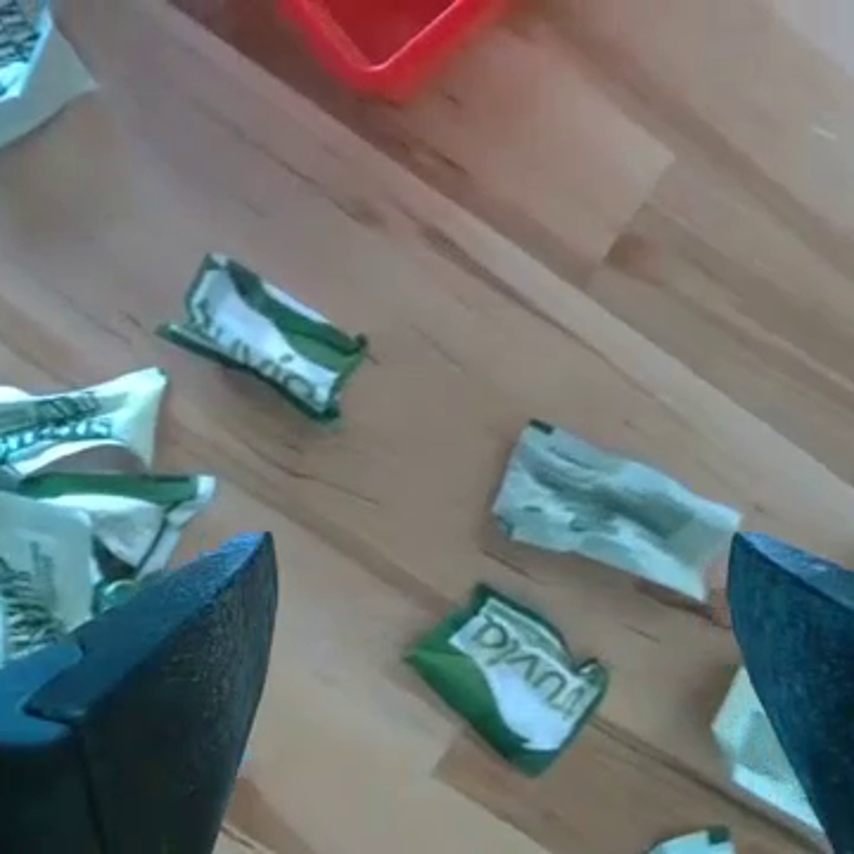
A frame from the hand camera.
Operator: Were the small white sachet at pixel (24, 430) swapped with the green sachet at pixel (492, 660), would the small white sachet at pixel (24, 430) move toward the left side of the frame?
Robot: no
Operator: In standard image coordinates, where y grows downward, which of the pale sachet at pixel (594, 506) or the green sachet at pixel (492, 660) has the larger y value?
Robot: the green sachet
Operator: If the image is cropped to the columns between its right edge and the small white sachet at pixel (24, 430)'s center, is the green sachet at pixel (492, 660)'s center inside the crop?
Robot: yes
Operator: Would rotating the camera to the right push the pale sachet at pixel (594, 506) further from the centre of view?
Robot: no
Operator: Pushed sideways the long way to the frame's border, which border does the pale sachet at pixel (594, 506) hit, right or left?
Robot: left
